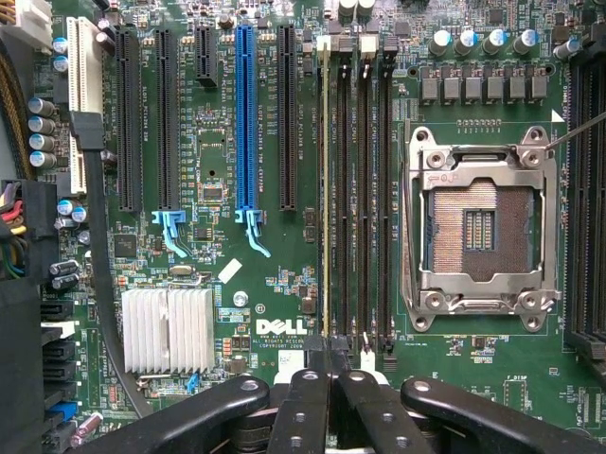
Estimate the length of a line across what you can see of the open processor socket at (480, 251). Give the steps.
Actual span ~ 8.4 cm
Opposite edges: (480, 146), (480, 313)
Span in the image = 313 - 146 = 167 px
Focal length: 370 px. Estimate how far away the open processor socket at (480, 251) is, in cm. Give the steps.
Depth = focal length * actual span / span in the image = 370 * 8.4 / 167 = 18.6 cm
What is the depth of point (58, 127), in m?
0.20
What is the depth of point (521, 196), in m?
0.18
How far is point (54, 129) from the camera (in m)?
0.20
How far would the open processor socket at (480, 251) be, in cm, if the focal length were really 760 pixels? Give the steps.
Depth = focal length * actual span / span in the image = 760 * 8.4 / 167 = 38.2 cm
